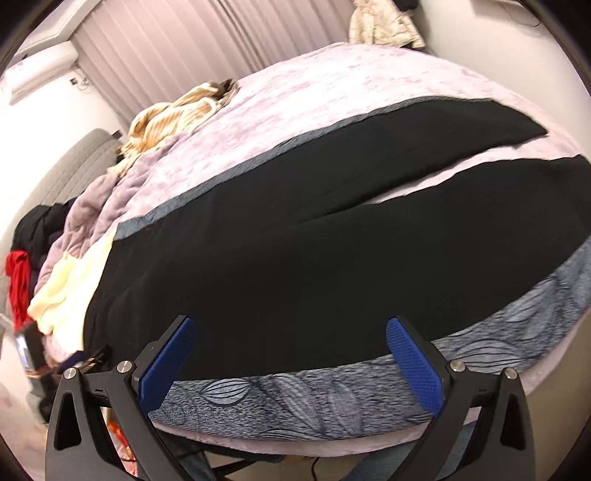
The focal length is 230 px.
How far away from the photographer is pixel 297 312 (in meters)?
0.15

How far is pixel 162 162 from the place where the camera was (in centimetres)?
61.6

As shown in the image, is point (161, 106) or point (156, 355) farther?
point (161, 106)

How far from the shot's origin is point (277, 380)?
137 mm

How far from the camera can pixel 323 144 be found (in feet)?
0.90

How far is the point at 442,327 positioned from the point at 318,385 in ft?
0.28

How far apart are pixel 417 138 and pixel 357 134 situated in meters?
0.08

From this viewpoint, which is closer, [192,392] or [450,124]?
[192,392]

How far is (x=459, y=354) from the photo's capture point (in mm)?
93

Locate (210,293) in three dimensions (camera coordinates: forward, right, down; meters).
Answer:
(0.177, -0.065, 0.034)

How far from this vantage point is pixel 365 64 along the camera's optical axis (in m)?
0.49

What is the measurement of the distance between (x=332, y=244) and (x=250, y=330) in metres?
0.09

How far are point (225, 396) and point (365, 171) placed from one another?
24.2 centimetres

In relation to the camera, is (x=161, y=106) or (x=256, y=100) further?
(x=161, y=106)

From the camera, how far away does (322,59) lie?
760mm

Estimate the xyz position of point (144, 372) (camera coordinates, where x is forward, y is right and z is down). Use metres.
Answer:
(0.062, -0.053, 0.044)

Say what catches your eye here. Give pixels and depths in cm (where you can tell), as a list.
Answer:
- patterned cloth (332, 399): 11.9 cm
- jacket (384, 22)
- pants (314, 259): 16.1 cm

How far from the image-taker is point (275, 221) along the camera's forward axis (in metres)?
0.23
